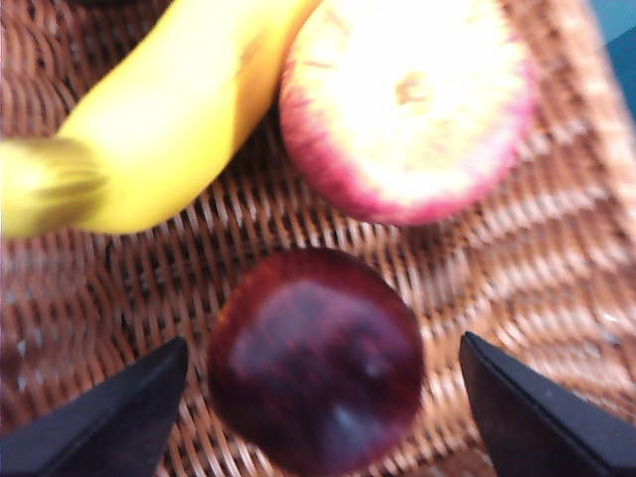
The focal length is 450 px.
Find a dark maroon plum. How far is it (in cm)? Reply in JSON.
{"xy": [316, 365], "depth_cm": 10.7}
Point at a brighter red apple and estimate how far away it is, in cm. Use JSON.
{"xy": [407, 94], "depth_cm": 11.2}
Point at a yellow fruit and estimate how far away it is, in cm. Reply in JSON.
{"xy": [160, 126], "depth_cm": 10.6}
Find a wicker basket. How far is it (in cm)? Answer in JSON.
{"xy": [531, 270], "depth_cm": 15.9}
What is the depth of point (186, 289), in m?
0.16
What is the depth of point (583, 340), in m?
0.15
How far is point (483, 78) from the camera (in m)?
0.11
